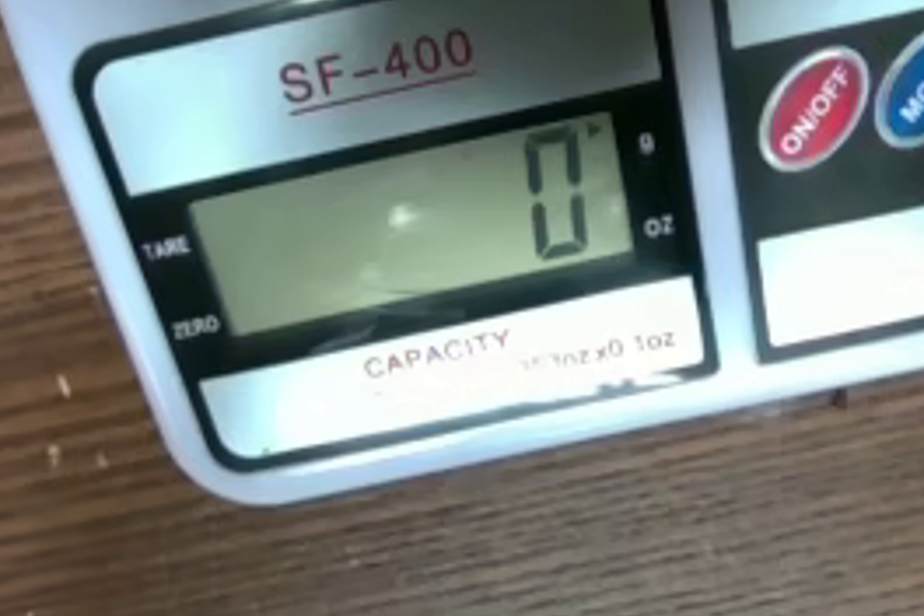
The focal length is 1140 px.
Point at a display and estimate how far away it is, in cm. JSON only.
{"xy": [491, 211], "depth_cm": 14.1}
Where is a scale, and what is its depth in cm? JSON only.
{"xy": [593, 134], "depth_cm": 13.7}
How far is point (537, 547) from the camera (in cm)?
17.5
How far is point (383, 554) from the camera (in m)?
0.17
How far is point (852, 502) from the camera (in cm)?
17.6
